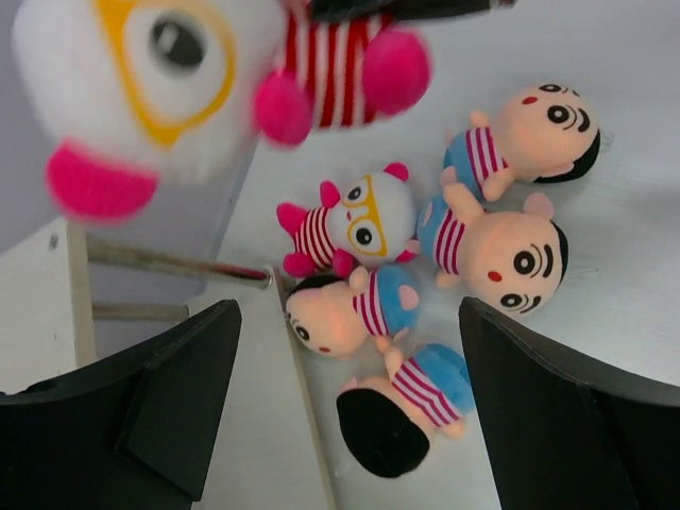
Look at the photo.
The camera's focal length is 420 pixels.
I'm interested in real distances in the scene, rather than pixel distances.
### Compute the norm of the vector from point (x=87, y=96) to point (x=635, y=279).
19.8 in

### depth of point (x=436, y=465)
19.8 in

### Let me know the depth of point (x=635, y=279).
17.3 in

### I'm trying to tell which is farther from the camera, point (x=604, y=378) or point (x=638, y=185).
point (x=638, y=185)

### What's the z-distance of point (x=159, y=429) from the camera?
3.5 in

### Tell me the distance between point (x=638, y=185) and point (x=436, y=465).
15.7 in

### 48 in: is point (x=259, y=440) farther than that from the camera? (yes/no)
no

